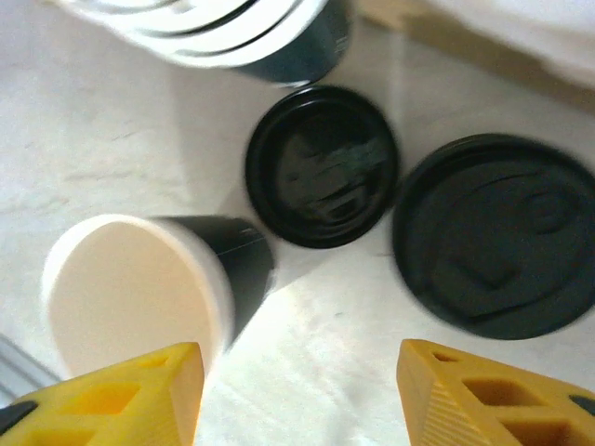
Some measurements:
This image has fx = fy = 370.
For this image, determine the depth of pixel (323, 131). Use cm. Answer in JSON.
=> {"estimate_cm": 21.7}
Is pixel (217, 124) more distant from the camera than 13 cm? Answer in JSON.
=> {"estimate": true}
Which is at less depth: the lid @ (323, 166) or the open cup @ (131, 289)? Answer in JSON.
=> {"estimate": "open cup"}
